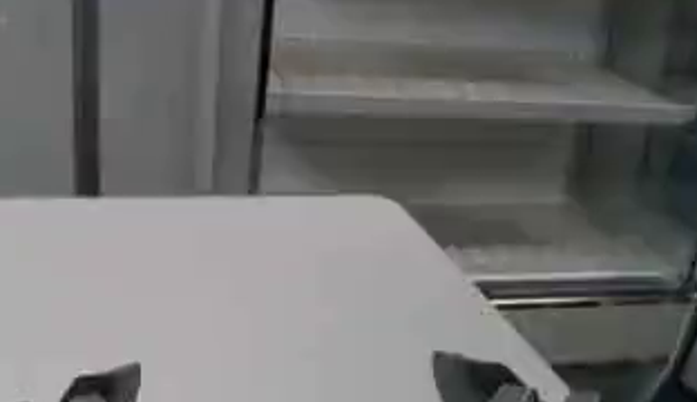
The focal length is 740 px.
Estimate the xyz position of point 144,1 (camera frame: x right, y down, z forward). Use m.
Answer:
(-0.496, -0.481, 1.756)

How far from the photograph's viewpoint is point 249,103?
123.4cm

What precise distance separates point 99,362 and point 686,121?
4.684 feet

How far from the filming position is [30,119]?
1.768 metres

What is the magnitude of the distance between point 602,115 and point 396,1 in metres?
0.522

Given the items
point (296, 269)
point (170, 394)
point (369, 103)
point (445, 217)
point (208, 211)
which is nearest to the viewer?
point (170, 394)

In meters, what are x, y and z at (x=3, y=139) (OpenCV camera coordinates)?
(-0.859, -0.153, 1.765)

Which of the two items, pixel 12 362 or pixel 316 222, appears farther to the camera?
pixel 316 222

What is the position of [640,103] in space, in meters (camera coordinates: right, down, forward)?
(0.570, -0.190, 1.526)

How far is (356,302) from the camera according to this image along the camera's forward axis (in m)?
0.544

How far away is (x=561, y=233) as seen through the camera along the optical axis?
1.783 m

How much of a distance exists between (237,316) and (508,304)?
3.410 feet

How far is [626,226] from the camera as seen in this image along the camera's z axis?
178.3 centimetres

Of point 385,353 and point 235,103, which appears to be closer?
point 385,353

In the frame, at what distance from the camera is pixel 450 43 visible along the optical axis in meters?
1.778

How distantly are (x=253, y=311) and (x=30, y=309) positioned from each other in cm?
15.0

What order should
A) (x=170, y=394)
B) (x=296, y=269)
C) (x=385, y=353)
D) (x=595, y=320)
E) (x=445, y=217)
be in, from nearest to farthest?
1. (x=170, y=394)
2. (x=385, y=353)
3. (x=296, y=269)
4. (x=595, y=320)
5. (x=445, y=217)

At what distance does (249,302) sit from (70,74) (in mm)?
1436

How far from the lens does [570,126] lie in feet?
6.192

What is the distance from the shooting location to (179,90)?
1856mm

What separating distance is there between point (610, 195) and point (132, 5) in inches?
48.72

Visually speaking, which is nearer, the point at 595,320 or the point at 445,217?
the point at 595,320

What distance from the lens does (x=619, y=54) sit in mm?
1829
